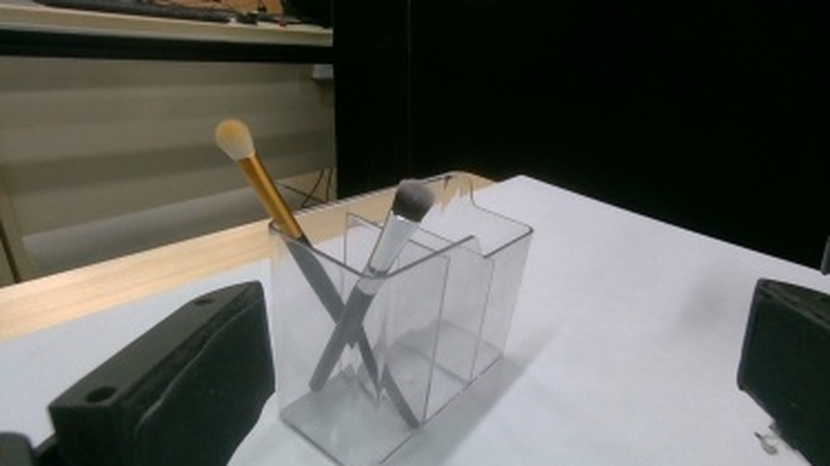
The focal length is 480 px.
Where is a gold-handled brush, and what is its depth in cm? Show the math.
Position in the image: (260, 185)
Opposite edges: (224, 120), (284, 231)
Span in pixels = √((284 − 224)² + (231 − 120)²) = 126 px
True span ≈ 4.4 cm
Depth = focal length × true span ÷ span in pixels = 480 × 4.4 ÷ 126 = 16.8 cm
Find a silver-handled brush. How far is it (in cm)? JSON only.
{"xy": [389, 240], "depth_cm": 15.2}
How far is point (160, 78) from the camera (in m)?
1.271
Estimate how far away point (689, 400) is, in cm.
28.7
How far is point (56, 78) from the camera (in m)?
1.094
